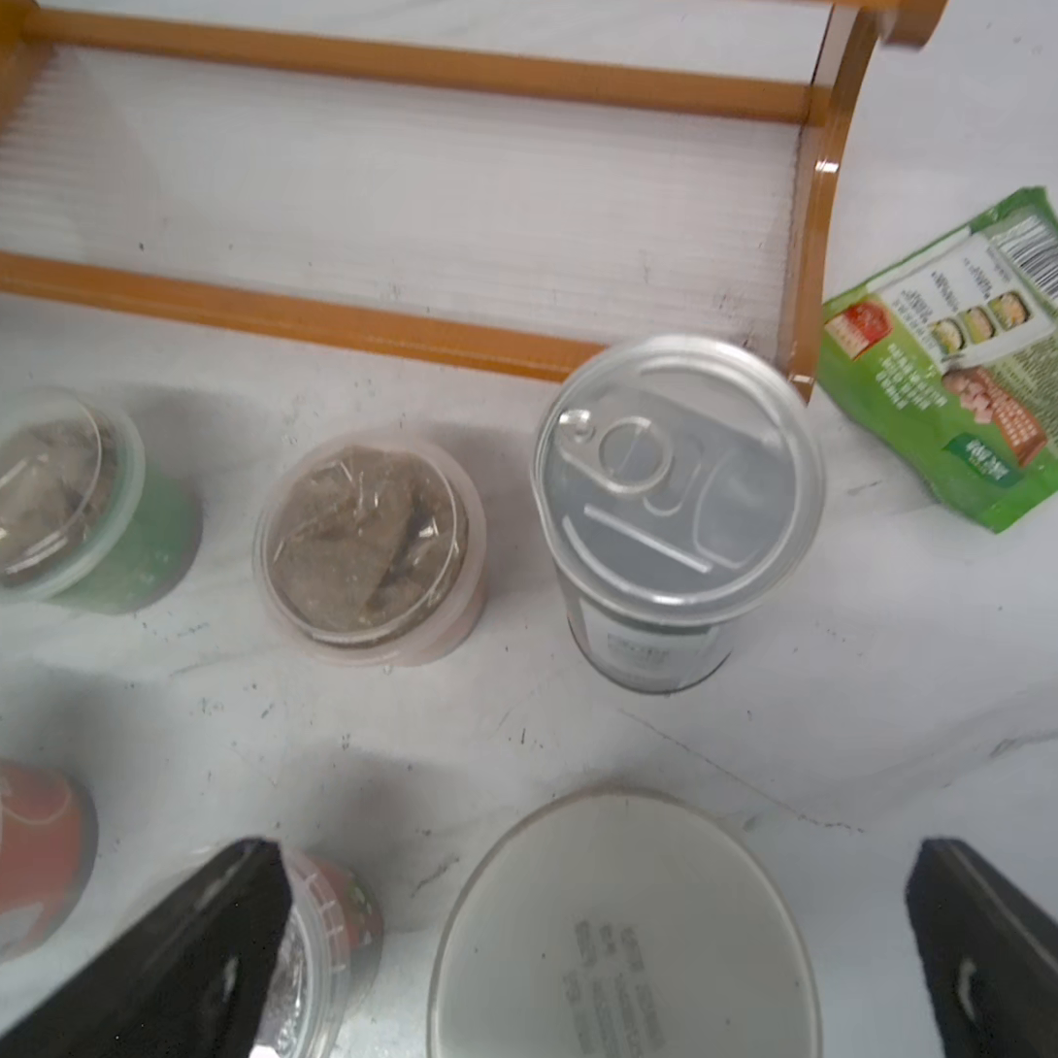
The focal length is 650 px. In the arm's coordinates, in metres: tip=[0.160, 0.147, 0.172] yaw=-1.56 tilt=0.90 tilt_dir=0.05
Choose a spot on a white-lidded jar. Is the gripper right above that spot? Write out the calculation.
White-lidded jar: at (625, 948)
Spot straight below the gripper: (615, 859)
Gap right in the image ~ 0.003 m
Gap up in the image ~ -0.015 m
Image right, in the arm's axes = (cos(yaw), sin(yaw)) = (cos(-1.56), sin(-1.56)) = (0.011, -1.000)
Image up, in the arm's axes = (-sin(yaw), cos(yaw)) = (1.000, 0.011)
Move = gap right * image right + gap up * image up = 0.003 * (0.011, -1.000) + (-0.015) * (1.000, 0.011) = (-0.015, -0.003) m
Goal = tip + move = (0.160, 0.147) + (-0.015, -0.003) = (0.145, 0.144) m
Length of the move = sqrt((-0.015)**2 + (-0.003)**2) = 0.015 m
Lined up (within 0.02 m)? 0.015 < 0.02, so yes
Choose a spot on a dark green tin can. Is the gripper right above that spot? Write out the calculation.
Dark green tin can: at (677, 484)
Spot straight below the gripper: (615, 859)
Gap right in the image ~ 0.016 m
Gap up in the image ~ 0.079 m
Image right, in the arm's axes = (cos(yaw), sin(yaw)) = (cos(-1.56), sin(-1.56)) = (0.011, -1.000)
Image up, in the arm's axes = (-sin(yaw), cos(yaw)) = (1.000, 0.011)
Move = gap right * image right + gap up * image up = 0.016 * (0.011, -1.000) + 0.079 * (1.000, 0.011) = (0.079, -0.015) m
Goal = tip + move = (0.160, 0.147) + (0.079, -0.015) = (0.239, 0.132) m
Length of the move = sqrt(0.079**2 + (-0.015)**2) = 0.080 m
Lined up (within 0.02 m)? 0.080 >= 0.02, so no
